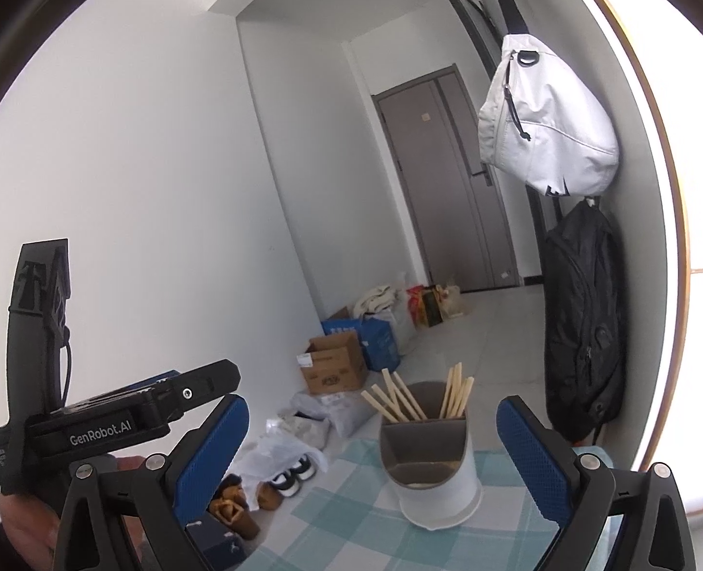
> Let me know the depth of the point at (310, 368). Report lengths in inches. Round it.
52 inches, roughly.
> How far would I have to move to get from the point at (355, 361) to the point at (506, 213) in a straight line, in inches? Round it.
Somewhere around 70 inches.
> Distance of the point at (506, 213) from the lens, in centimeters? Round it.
Looks like 217 centimeters.
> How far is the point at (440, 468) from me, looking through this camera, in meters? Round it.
About 0.27 meters.
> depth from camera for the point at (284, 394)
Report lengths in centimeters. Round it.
130 centimeters, roughly.
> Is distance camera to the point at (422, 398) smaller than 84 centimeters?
Yes
